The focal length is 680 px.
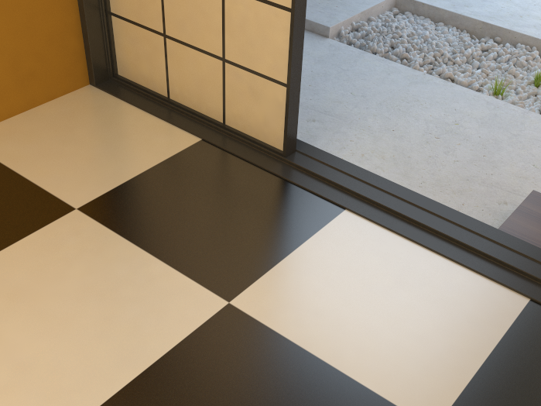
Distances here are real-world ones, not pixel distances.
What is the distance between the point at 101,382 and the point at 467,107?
2.23 meters

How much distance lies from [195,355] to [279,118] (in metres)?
1.02

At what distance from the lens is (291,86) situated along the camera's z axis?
2.36 meters

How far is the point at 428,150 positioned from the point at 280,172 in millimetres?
770

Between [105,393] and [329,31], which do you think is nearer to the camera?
[105,393]

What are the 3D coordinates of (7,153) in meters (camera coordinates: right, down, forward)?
(-0.94, -0.17, 2.50)

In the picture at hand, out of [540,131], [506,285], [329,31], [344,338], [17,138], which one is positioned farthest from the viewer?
[329,31]

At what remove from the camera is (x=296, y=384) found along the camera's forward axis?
170 cm

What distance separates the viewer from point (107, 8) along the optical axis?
2.80 meters

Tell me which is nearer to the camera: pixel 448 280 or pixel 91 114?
pixel 448 280

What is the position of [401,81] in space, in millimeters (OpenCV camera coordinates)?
(644, -593, 3403)

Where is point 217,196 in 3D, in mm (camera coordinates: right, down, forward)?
(-179, -21, 2343)

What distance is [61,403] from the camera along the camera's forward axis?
1631 mm

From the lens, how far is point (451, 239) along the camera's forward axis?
2.18 metres

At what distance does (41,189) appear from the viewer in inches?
91.8

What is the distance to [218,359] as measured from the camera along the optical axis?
5.78 ft

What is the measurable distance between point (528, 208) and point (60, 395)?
1.68 m

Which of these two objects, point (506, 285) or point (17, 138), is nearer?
point (506, 285)

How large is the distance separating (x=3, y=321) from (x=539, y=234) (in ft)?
5.60

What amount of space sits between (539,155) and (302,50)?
1.22 meters

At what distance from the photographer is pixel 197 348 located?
1.79 metres

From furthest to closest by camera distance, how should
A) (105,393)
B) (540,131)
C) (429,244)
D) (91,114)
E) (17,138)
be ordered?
(540,131), (91,114), (17,138), (429,244), (105,393)

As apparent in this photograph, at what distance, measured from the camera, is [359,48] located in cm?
381
